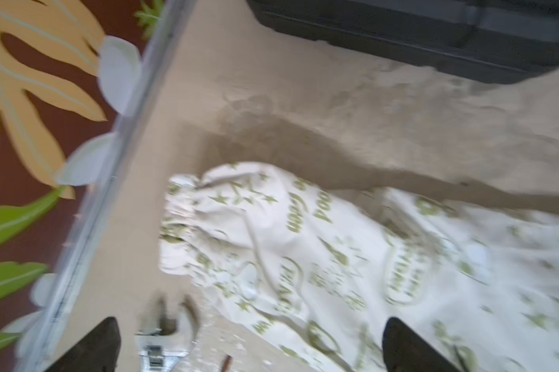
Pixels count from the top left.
wrist view, fingers at the black case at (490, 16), up or down? up
Would the gripper have to move left or right to meet the cloth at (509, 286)? right
What lateral correction lines the TCP up with the black case? [centimeters] right 14.9 cm
